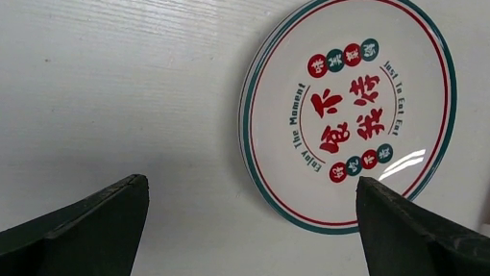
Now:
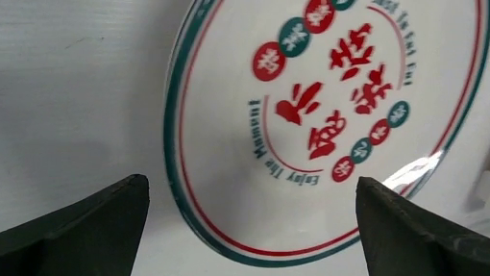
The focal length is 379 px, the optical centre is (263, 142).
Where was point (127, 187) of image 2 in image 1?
on the gripper
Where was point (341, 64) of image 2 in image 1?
[356, 93]
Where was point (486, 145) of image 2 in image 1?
[483, 199]
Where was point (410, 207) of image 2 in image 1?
on the gripper
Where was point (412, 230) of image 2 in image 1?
on the gripper
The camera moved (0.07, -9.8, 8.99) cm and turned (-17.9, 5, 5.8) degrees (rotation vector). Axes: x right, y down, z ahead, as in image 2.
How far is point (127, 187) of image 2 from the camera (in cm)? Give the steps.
Match in image 1: it moves with the camera, so can't triangulate
Estimated depth ~ 12.9 cm
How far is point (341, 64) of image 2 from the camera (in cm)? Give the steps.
Match in image 1: (356, 93)
Lens distortion: small
Corrected for the turn = (356, 93) rotated by (17.9, -5, -5.8) degrees = (317, -43)
Disparity in y = -43 - 64 = -107 px
Pixels from centre = -43 - 142 = -185 px
Depth = (focal length * move down - pixels from centre * move ahead) / disparity = (379 * (-9.8) - (-185) * 8.99) / (-107) = (-3714.2 - (-1663.15)) / (-107) = -2051.05 / (-107) = 19.2 cm
